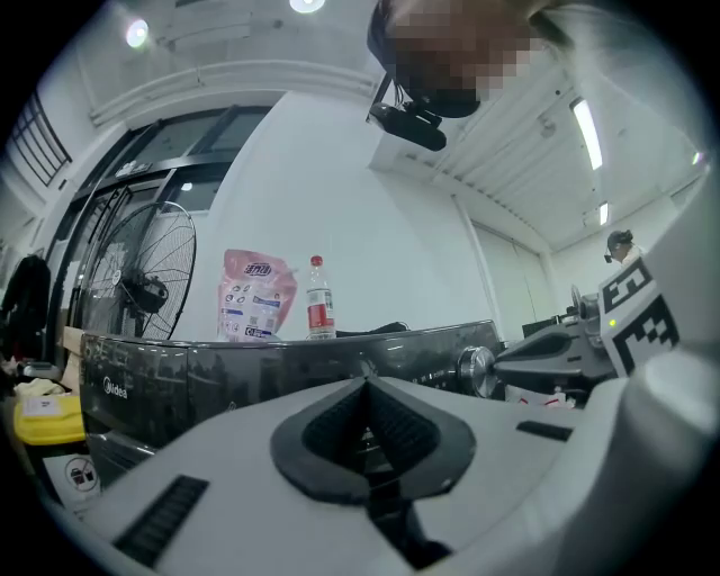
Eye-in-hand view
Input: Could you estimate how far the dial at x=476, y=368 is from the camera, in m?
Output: 0.151 metres
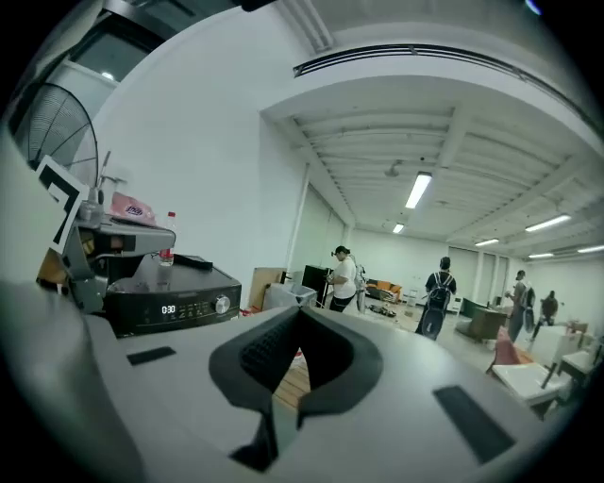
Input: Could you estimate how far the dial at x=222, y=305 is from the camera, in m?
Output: 0.422 metres
